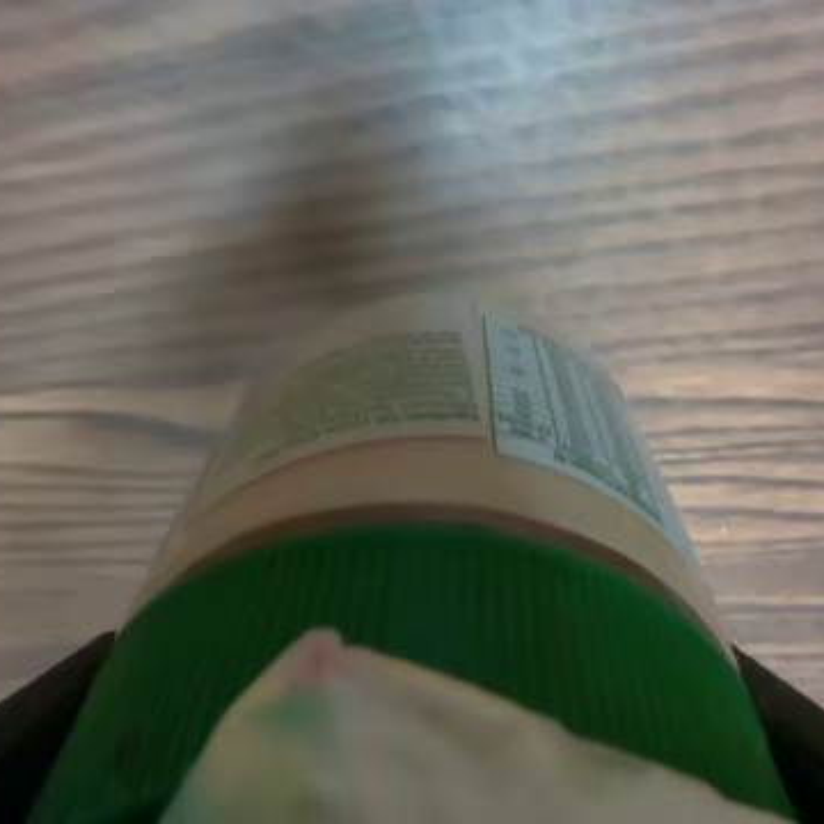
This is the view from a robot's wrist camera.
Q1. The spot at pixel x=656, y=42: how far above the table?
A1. Approx. 0.0 centimeters

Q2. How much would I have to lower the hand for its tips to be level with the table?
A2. Approx. 9.9 centimeters

